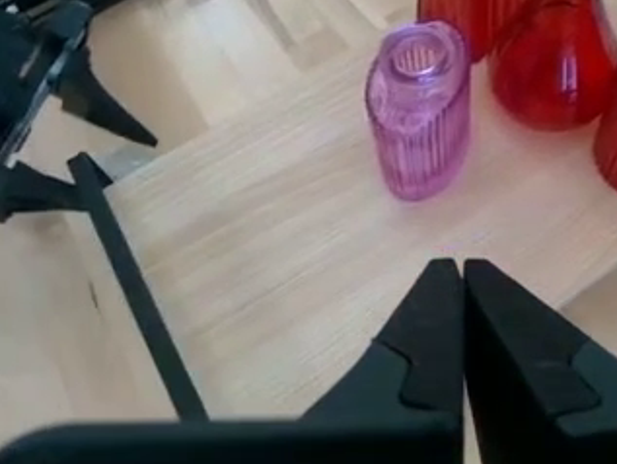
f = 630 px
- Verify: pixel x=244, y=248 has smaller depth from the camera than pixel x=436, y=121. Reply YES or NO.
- NO
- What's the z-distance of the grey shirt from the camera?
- I don't see any grey shirt in this image.
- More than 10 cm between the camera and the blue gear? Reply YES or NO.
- This image doesn't seem to have a blue gear in it.
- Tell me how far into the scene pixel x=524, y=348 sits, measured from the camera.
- It's roughly 7.2 cm from the lens.
